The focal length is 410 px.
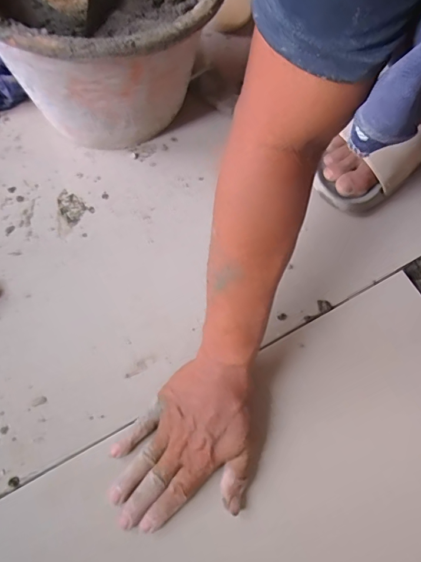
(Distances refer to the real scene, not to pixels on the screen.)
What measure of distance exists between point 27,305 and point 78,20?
313mm

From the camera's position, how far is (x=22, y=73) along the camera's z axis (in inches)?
16.23

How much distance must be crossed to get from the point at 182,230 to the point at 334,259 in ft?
0.589

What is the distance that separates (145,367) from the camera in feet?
1.420

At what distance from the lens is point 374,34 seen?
0.195 meters

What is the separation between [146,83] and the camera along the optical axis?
0.408 m

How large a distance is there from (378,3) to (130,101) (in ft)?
0.984

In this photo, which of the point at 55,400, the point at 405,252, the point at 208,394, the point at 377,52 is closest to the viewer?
the point at 377,52

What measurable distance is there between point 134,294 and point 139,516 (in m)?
0.208

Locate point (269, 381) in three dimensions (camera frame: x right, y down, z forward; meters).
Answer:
(0.059, 0.099, 0.423)

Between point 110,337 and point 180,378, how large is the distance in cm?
9.2

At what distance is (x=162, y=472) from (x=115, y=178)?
32.9 cm

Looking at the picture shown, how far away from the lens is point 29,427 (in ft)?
1.353

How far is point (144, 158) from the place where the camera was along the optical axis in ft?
1.689

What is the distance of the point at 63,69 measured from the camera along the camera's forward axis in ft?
1.222

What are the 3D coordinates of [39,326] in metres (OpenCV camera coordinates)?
(-0.180, 0.046, 0.444)

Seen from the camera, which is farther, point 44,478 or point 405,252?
point 405,252

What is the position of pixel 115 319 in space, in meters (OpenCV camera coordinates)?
(-0.101, 0.040, 0.449)

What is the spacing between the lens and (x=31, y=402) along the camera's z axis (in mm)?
420

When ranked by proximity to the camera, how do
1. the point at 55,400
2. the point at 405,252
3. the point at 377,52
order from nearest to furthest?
the point at 377,52, the point at 55,400, the point at 405,252

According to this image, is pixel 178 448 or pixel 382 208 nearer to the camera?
pixel 178 448

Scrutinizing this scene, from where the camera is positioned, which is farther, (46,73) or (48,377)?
(48,377)

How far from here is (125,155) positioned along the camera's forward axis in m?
0.515
